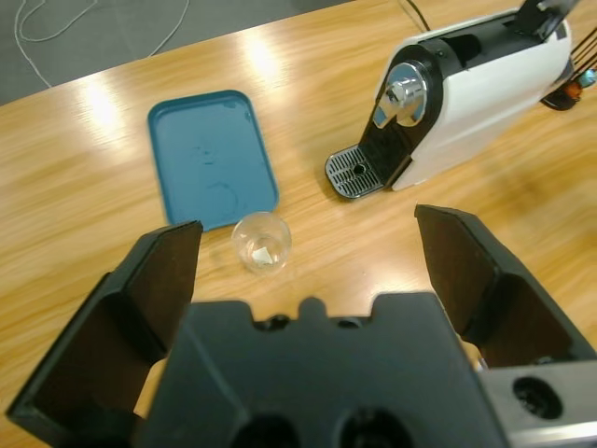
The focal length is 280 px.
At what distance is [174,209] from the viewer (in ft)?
1.389

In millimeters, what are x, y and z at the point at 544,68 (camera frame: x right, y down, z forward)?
(265, -192, 298)

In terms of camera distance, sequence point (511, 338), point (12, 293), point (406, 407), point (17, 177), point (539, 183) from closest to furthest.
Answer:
point (406, 407)
point (511, 338)
point (12, 293)
point (17, 177)
point (539, 183)

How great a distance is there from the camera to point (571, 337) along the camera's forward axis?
0.187ft

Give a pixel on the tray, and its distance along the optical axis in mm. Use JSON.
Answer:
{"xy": [213, 157], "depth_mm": 452}

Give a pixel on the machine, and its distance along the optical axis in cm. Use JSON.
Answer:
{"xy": [476, 93], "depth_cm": 27.7}

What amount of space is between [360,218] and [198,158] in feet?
0.921

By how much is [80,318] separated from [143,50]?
1847 millimetres

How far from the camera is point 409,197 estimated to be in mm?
466

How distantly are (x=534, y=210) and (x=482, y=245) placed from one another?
21.02 inches

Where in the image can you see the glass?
(262, 243)

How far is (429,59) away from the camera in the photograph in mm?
269

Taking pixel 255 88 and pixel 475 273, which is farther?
pixel 255 88

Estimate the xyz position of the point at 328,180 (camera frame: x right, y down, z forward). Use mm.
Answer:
(38, -97, 437)

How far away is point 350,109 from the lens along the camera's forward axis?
19.80 inches

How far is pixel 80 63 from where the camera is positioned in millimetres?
1362

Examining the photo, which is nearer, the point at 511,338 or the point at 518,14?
the point at 511,338

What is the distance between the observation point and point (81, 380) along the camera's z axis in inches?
2.43

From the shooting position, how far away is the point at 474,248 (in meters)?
0.082

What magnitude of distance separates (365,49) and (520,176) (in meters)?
0.377
